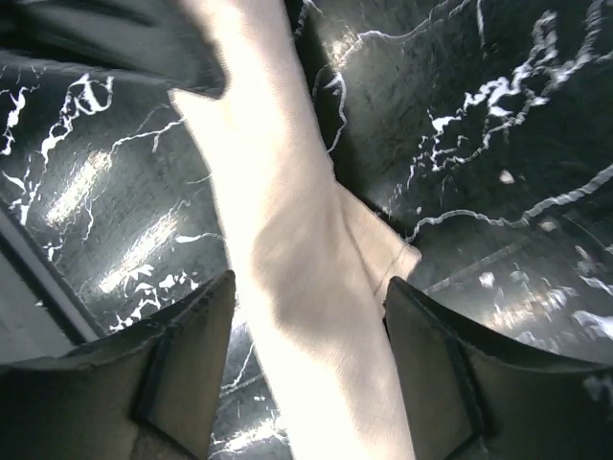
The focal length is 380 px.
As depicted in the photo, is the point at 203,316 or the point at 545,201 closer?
the point at 203,316

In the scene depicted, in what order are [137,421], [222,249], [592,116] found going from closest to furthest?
1. [137,421]
2. [592,116]
3. [222,249]

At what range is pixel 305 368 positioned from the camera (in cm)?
16.6

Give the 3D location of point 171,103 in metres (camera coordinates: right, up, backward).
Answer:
(-0.078, 0.074, -0.210)

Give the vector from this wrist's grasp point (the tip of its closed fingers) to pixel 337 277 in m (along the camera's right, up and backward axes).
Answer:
(0.015, -0.001, -0.028)

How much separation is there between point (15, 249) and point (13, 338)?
9.1 centimetres

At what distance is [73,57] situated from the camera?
131mm

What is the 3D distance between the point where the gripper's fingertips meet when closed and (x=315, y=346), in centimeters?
3.5

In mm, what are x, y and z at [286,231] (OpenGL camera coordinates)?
(-10, 1, -166)

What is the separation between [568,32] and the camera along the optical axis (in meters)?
0.141

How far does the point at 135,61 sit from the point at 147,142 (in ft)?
0.313

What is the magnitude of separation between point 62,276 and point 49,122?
11.7cm

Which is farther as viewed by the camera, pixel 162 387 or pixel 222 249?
pixel 222 249

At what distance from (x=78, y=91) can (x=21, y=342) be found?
238 millimetres

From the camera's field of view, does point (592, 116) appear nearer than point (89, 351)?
No

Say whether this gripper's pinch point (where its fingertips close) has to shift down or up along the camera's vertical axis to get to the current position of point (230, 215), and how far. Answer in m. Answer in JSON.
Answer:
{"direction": "up", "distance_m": 0.028}

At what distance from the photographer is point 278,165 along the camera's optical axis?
0.162 metres

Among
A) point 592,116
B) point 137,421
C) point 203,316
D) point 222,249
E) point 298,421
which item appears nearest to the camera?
point 137,421

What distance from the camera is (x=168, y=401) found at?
0.269 feet

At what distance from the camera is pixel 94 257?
27.0 centimetres

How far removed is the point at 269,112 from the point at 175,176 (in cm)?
9.4

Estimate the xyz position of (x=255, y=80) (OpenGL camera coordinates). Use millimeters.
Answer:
(-22, 62, -151)

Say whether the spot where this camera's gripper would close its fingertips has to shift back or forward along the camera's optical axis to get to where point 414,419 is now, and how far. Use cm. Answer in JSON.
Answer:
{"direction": "back", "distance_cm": 4.2}

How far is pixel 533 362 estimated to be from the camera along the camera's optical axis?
0.211ft

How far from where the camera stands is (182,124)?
212mm

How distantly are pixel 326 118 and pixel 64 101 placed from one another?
0.176 m

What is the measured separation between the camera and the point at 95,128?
235mm
